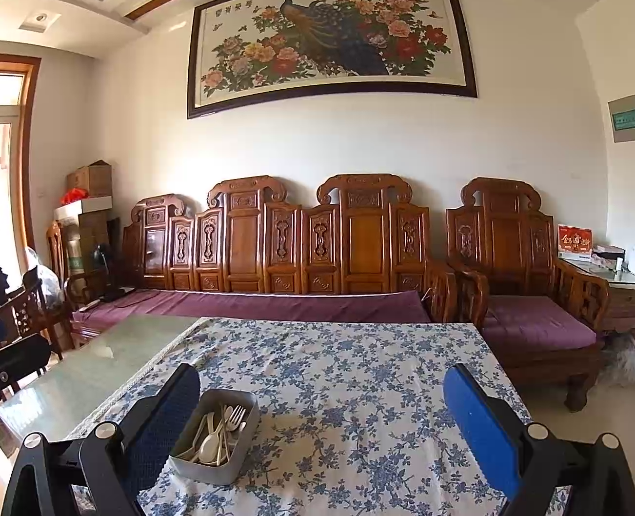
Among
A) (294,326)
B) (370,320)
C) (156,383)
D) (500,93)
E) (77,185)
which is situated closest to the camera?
(156,383)

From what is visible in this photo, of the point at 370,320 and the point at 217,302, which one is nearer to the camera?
the point at 370,320

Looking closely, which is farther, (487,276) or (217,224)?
(217,224)

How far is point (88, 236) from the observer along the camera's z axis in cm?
171.4

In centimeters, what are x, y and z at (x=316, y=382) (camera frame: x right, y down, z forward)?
(-0.3, 29.6, 67.4)

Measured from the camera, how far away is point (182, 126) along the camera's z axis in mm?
1790

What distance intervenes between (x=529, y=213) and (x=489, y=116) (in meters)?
0.614

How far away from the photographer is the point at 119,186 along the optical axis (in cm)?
198.0

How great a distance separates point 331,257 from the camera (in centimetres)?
165.4

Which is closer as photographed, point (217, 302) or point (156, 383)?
point (156, 383)

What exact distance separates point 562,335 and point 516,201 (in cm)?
84.4

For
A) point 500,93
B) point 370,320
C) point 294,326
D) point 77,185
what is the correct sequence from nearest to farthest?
point 294,326 < point 370,320 < point 500,93 < point 77,185

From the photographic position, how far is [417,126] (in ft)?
5.024

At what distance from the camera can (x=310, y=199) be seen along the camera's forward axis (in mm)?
1733

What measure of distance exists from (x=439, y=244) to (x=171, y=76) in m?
2.172

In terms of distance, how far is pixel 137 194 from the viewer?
1958 mm

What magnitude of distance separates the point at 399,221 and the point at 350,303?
1.718ft

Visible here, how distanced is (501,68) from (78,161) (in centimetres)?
340.9

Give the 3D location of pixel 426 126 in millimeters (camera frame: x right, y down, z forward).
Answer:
(610, -764, 1521)

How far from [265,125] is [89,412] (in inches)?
66.78

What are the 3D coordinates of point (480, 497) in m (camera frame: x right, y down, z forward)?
(0.256, 0.366, 0.304)

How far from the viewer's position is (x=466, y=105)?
4.720 ft

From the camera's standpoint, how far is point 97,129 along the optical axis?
1.930 meters
